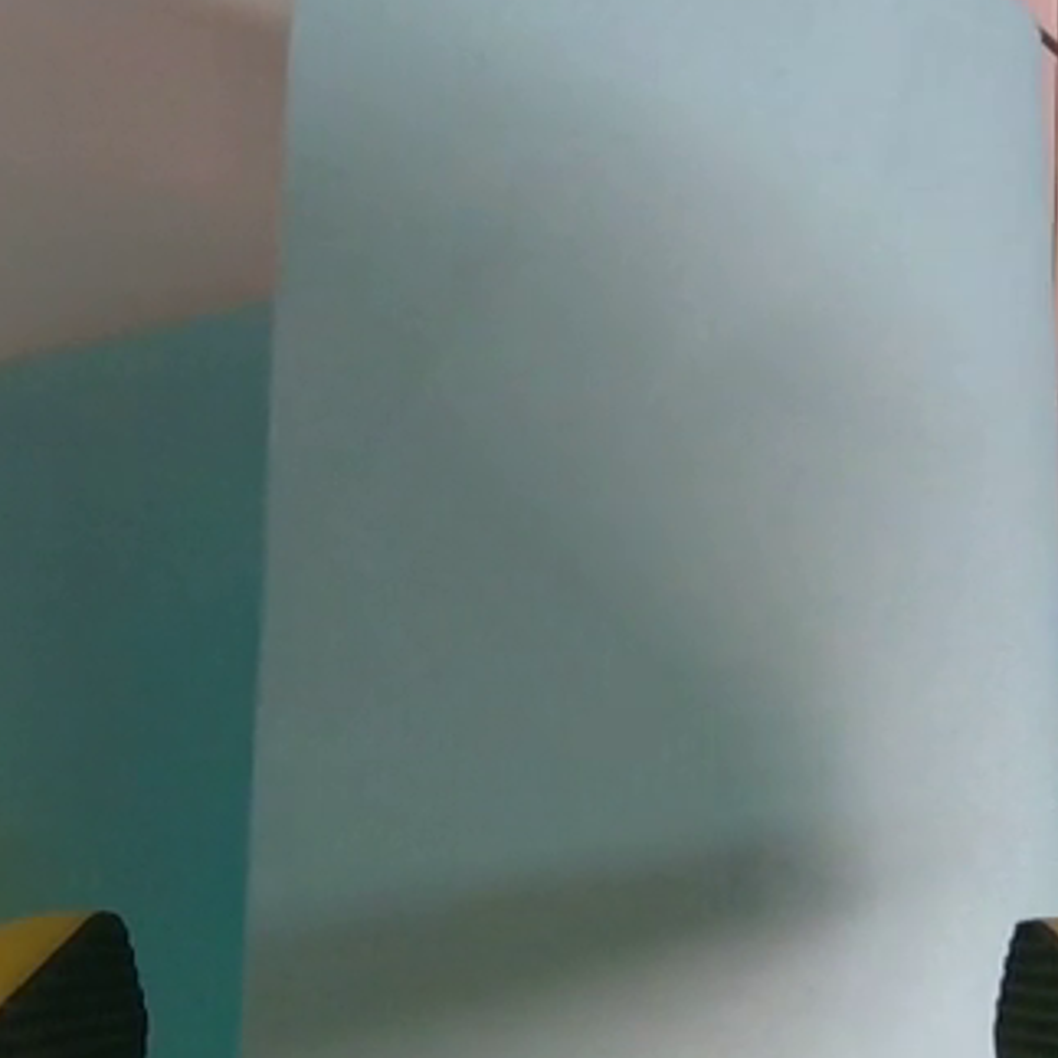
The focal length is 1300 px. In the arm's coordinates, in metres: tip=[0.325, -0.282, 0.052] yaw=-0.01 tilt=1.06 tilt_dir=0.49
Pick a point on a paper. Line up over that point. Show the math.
Paper: at (669, 686)
Where the gripper would land: (570, 977)
Gap right in the picture ≈ 0.005 m
Gap up in the picture ≈ 0.021 m
Picture right, in the arm's axes = (cos(yaw), sin(yaw)) = (cos(-0.01), sin(-0.01)) = (1.000, -0.010)
Picture up, in the arm's axes = (-sin(yaw), cos(yaw)) = (0.010, 1.000)
Move = gap right · picture right + gap up · picture up = 0.005 · (1.000, -0.010) + 0.021 · (0.010, 1.000) = (0.005, 0.021) m
Target = tip + move = (0.325, -0.282) + (0.005, 0.021) = (0.330, -0.261) m
Distance to move = √(0.005² + 0.021²) = 0.022 m
Lined up already (within 0.02 m)? 0.022 ≥ 0.02, so no
